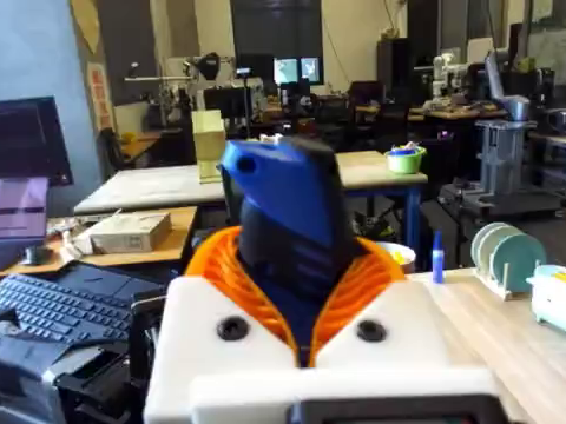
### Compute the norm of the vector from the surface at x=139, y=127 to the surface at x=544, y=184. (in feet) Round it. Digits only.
13

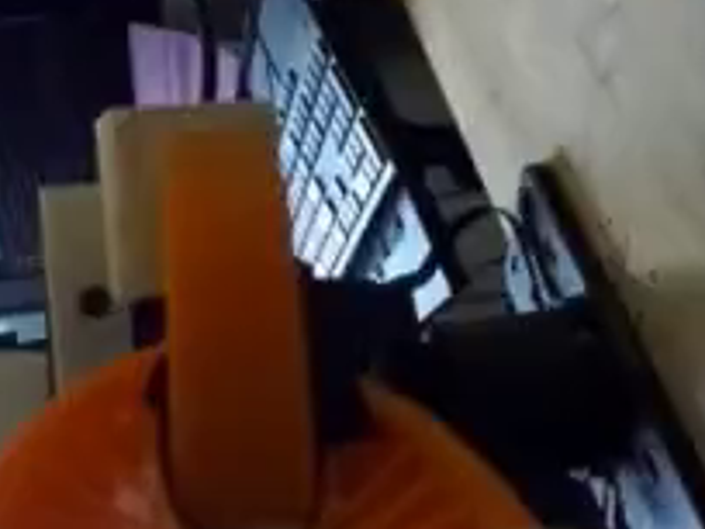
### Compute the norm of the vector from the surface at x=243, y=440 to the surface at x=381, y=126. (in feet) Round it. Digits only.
2

